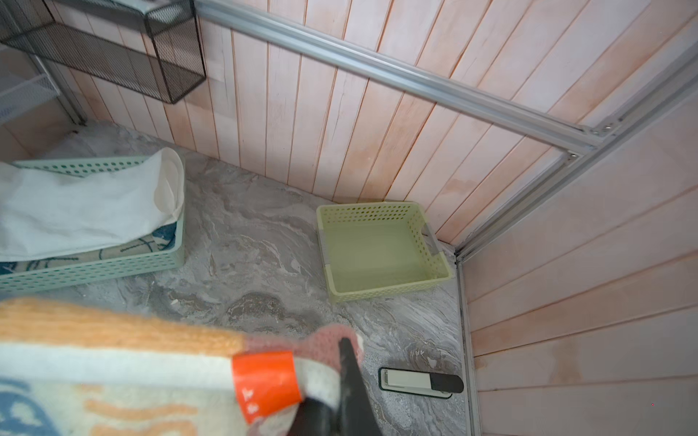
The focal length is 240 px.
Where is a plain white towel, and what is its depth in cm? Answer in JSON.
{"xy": [75, 208], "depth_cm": 49.9}
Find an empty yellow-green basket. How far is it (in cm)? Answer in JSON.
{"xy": [381, 252], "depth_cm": 64.2}
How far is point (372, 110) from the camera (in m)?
0.524
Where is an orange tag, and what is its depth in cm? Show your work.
Position in the image: (265, 381)
Opposite edges: (235, 390), (296, 378)
Apparent size = sqrt((296 - 235)^2 + (390 - 378)^2) = 62 px
True size ≈ 1.7 cm
Distance = focal length * true size / apparent size = 240 * 1.7 / 62 = 6.6 cm
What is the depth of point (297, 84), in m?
0.521
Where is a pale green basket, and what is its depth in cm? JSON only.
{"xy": [94, 264], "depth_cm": 43.6}
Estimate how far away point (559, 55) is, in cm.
38.4
